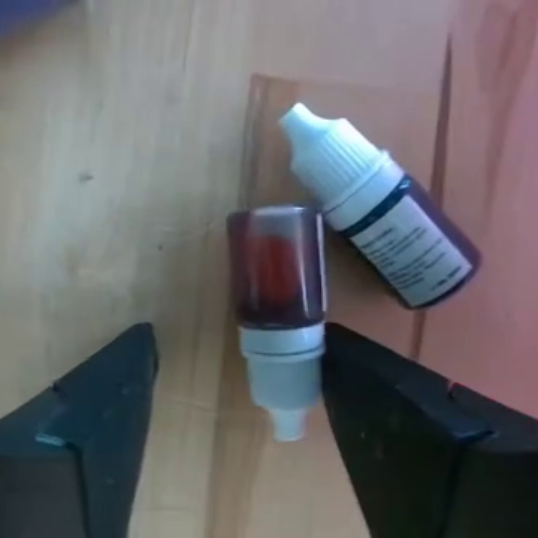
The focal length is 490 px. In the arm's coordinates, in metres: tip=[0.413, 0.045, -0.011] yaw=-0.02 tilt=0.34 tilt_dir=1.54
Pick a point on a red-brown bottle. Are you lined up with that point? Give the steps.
Red-brown bottle: at (277, 284)
Spot straight below the gripper: (247, 352)
Error right in the image: about 0.004 m
Error up in the image: about 0.016 m
Image right, in the arm's axes = (cos(yaw), sin(yaw)) = (cos(-0.02), sin(-0.02)) = (1.000, -0.020)
Image up, in the arm's axes = (-sin(yaw), cos(yaw)) = (0.020, 1.000)
Move = error right * image right + error up * image up = 0.004 * (1.000, -0.020) + 0.016 * (0.020, 1.000) = (0.004, 0.016) m
Target = tip + move = (0.413, 0.045) + (0.004, 0.016) = (0.417, 0.061) m
Distance to move = sqrt(0.004^2 + 0.016^2) = 0.016 m
Lined up (within 0.02 m)? 0.016 < 0.02, so yes
